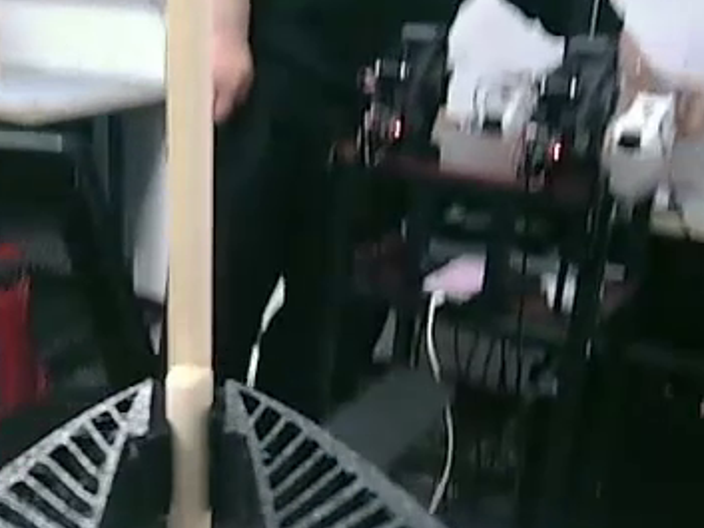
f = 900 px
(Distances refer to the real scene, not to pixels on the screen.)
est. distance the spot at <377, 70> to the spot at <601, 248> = 35.5 cm
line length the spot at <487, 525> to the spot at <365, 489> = 158.7 cm
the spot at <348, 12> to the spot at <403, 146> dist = 19.4 cm
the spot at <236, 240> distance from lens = 116.2 cm
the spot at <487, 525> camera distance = 161.1 cm
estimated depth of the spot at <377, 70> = 116.2 cm
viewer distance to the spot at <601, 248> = 111.5 cm
